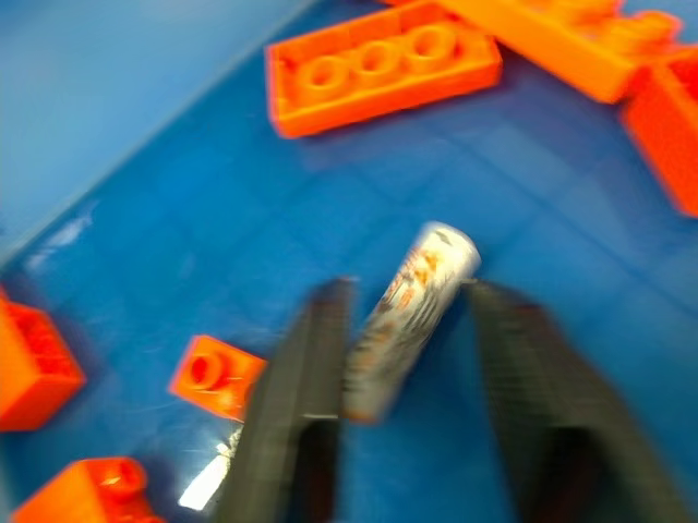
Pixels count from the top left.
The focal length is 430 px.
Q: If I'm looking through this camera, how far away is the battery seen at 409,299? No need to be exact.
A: About 10 cm
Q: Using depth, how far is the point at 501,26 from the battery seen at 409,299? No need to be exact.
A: About 8 cm
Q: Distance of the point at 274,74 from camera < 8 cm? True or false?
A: False
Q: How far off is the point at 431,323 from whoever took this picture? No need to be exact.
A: About 10 cm
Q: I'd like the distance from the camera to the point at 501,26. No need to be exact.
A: About 12 cm
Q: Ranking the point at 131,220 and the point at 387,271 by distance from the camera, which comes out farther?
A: The point at 131,220
